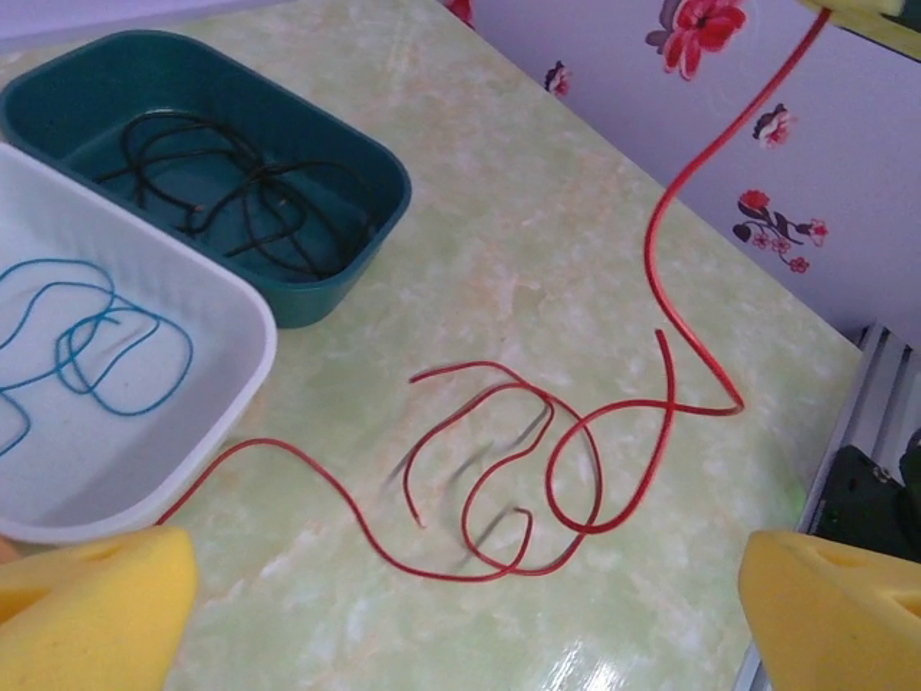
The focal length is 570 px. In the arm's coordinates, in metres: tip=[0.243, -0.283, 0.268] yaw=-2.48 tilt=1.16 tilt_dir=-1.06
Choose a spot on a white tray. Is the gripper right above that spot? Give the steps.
White tray: at (94, 474)
Going straight down, the gripper lands at: (313, 673)
Offset right in the image ≈ -0.133 m
Offset up in the image ≈ 0.087 m
Image right, in the arm's axes = (cos(yaw), sin(yaw)) = (cos(-2.48), sin(-2.48)) = (-0.789, -0.614)
Image up, in the arm's axes = (-sin(yaw), cos(yaw)) = (0.614, -0.789)
Move = offset right × image right + offset up × image up = -0.133 × (-0.789, -0.614) + 0.087 × (0.614, -0.789) = (0.158, 0.013) m
Target = tip + move = (0.243, -0.283) + (0.158, 0.013) = (0.401, -0.270) m
Distance to move = √(0.158² + 0.013²) = 0.159 m
Lined up (within 0.02 m)? 0.159 ≥ 0.02, so no
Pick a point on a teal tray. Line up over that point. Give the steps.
Teal tray: at (65, 111)
Going straight down, the gripper lands at: (313, 673)
Offset right in the image ≈ -0.226 m
Offset up in the image ≈ 0.320 m
Image right, in the arm's axes = (cos(yaw), sin(yaw)) = (cos(-2.48), sin(-2.48)) = (-0.789, -0.614)
Image up, in the arm's axes = (-sin(yaw), cos(yaw)) = (0.614, -0.789)
Move = offset right × image right + offset up × image up = -0.226 × (-0.789, -0.614) + 0.320 × (0.614, -0.789) = (0.375, -0.114) m
Target = tip + move = (0.243, -0.283) + (0.375, -0.114) = (0.618, -0.397) m
Distance to move = √(0.375² + (-0.114)²) = 0.392 m
Lined up before moving (within 0.02 m)? 0.392 ≥ 0.02, so no
